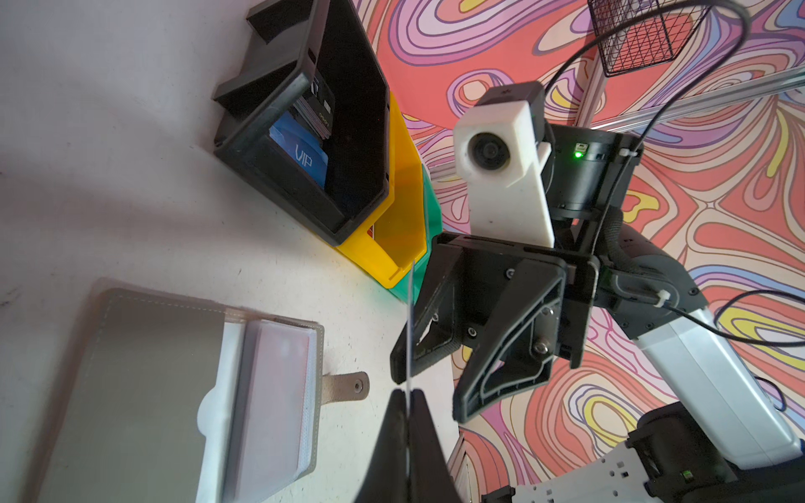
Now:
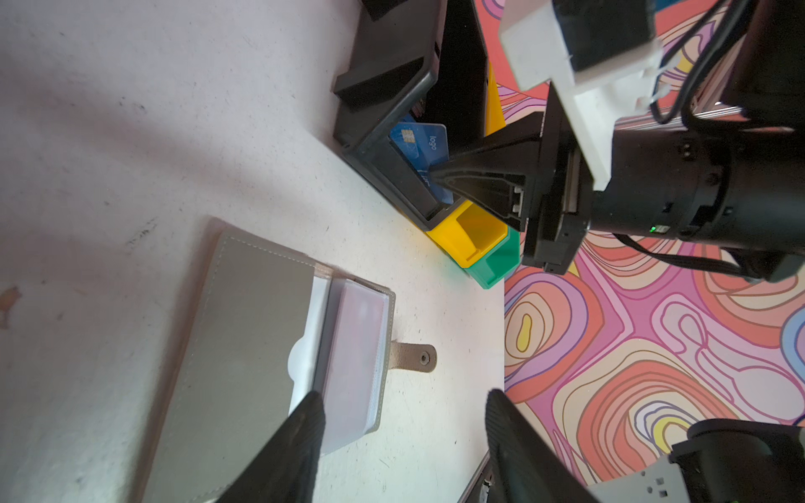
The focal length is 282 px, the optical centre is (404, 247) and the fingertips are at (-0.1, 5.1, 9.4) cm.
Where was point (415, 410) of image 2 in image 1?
[357, 442]
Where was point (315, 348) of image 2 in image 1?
[230, 396]
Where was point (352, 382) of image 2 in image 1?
[277, 424]
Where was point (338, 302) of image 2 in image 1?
[254, 344]
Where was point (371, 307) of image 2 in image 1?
[294, 343]
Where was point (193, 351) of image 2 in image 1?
[72, 425]
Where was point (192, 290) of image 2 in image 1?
[69, 360]
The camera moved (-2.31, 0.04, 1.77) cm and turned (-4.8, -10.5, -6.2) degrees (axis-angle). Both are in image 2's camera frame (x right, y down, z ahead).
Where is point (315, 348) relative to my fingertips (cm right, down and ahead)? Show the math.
In image 1: (230, 396)
Lens distortion: small
Corrected for the turn = (230, 396) rotated by (4.8, 10.5, 6.2) degrees = (288, 341)
Parallax in x = 288 - 315 = -27 px
Pixels from centre = 288 - 404 = -116 px
Depth = (focal length * move right - pixels from centre * move ahead) / parallax = (282 * (-2.31) - (-116) * 1.77) / (-27) = (-651.42 - (-205.32)) / (-27) = -446.1 / (-27) = 16.5 cm
Right of the camera: about -5.3 cm
Down from the camera: about 5.5 cm
From the fingertips = (right, down, depth) - fingertips = (-5.3, 5.5, 16.5) - (-0.1, 5.1, 9.4) = (-5.2, 0.4, 7.1) cm
Between the fingers? no
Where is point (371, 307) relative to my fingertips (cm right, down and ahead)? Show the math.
In image 1: (294, 343)
Lens distortion: small
Corrected for the turn = (294, 343) rotated by (4.8, 10.5, 6.2) degrees = (344, 304)
Parallax in x = 344 - 371 = -27 px
Pixels from centre = 344 - 404 = -60 px
Depth = (focal length * move right - pixels from centre * move ahead) / parallax = (282 * (-2.31) - (-60) * 1.77) / (-27) = (-651.42 - (-106.2)) / (-27) = -545.22 / (-27) = 20.2 cm
Right of the camera: about -2.4 cm
Down from the camera: about 4.0 cm
From the fingertips = (right, down, depth) - fingertips = (-2.4, 4.0, 20.2) - (-0.1, 5.1, 9.4) = (-2.3, -1.1, 10.8) cm
Between the fingers? no
